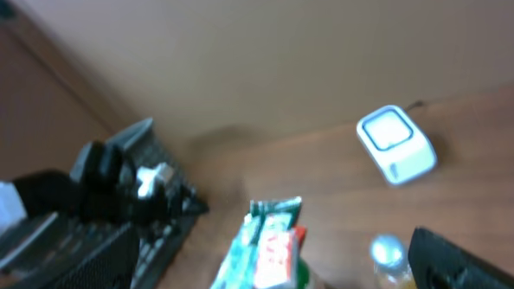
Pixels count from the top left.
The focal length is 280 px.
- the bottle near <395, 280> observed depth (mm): 258
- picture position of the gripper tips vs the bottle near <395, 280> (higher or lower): higher
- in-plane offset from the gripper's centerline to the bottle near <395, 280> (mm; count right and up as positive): 112, -158
